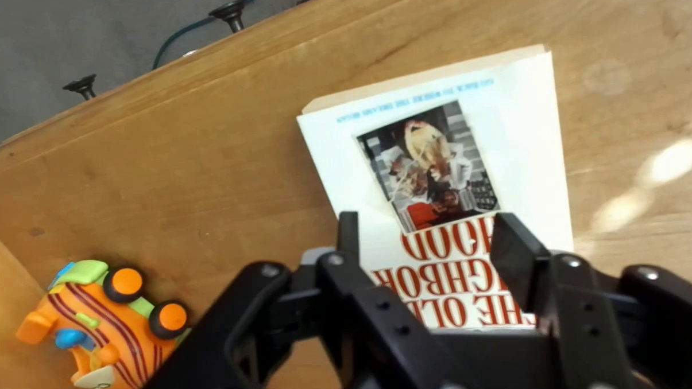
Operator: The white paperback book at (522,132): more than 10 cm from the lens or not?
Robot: yes
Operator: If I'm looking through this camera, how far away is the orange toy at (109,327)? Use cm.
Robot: 31.0 cm
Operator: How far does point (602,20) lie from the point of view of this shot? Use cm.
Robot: 15.8 cm
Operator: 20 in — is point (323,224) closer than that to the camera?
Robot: yes
